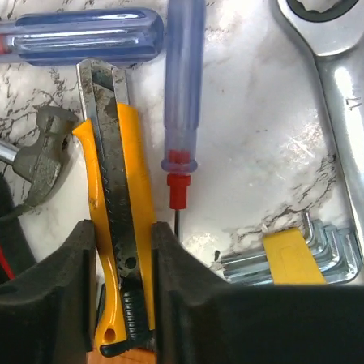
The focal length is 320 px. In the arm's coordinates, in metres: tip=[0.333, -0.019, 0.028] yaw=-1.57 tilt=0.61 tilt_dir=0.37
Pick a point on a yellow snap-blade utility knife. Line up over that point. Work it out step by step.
Yellow snap-blade utility knife: at (118, 178)
Spot straight below the gripper: (127, 230)
Offset right in the picture ≈ -0.003 m
Offset up in the picture ≈ 0.025 m
Picture right, in the arm's axes = (cos(yaw), sin(yaw)) = (cos(-1.57), sin(-1.57)) = (0.001, -1.000)
Picture up, in the arm's axes = (-sin(yaw), cos(yaw)) = (1.000, 0.001)
Move = offset right × picture right + offset up × picture up = -0.003 × (0.001, -1.000) + 0.025 × (1.000, 0.001) = (0.025, 0.003) m
New position = tip + move = (0.333, -0.019) + (0.025, 0.003) = (0.358, -0.016) m
Length of the move = √(0.025² + 0.003²) = 0.025 m
Lined up before the move (within 0.02 m)? 0.025 ≥ 0.02, so no
